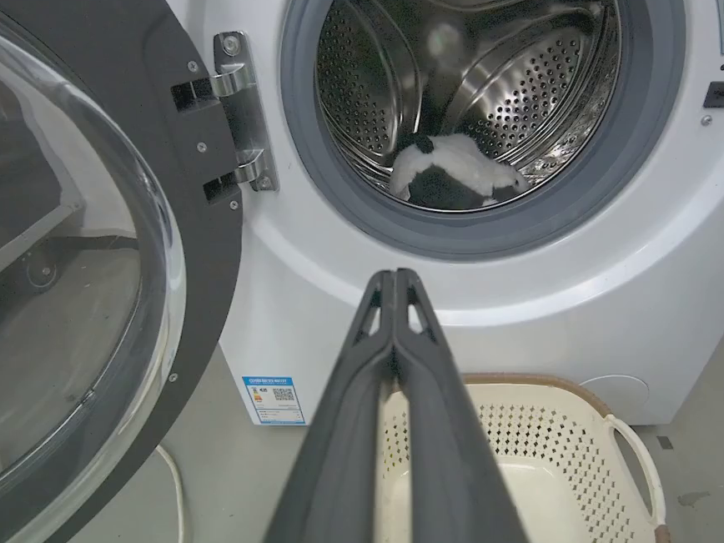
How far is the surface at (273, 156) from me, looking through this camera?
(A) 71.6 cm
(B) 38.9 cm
B
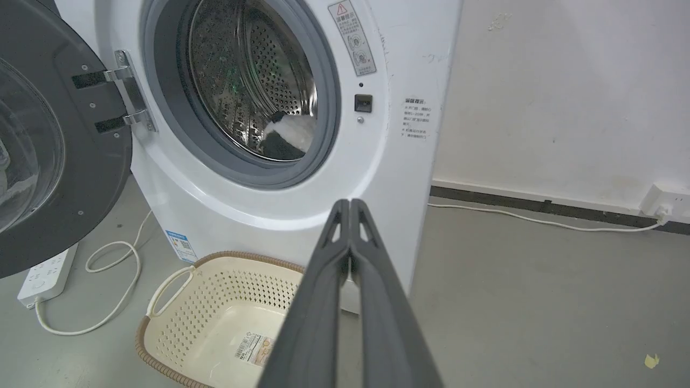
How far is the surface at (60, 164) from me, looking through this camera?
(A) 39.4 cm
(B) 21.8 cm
A
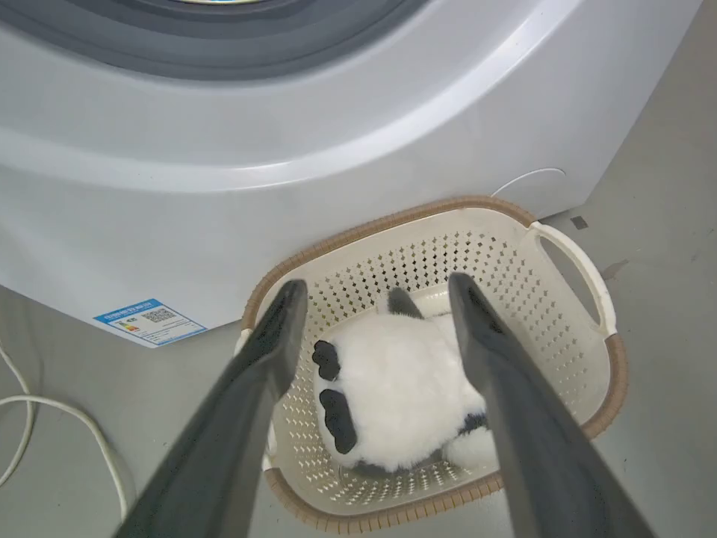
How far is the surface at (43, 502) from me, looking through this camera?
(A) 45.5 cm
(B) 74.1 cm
A
